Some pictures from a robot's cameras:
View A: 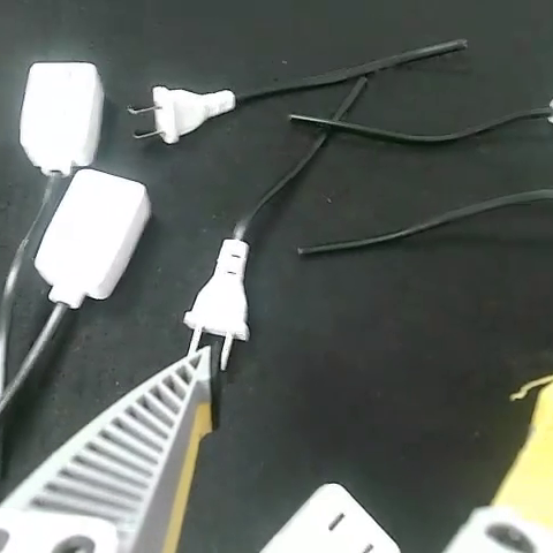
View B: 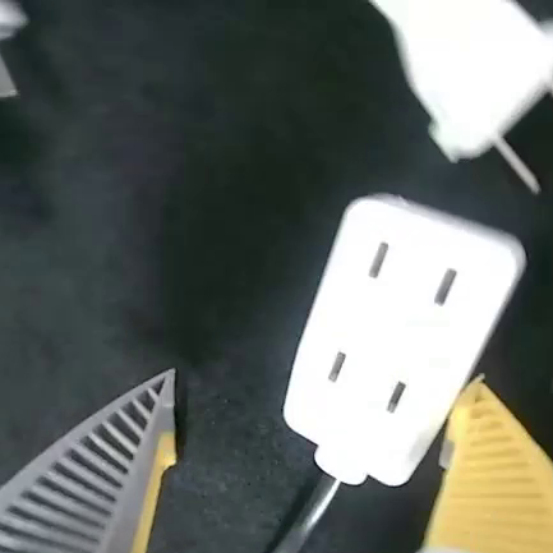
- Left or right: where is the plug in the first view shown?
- Left
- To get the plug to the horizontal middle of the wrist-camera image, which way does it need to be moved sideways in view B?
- Left
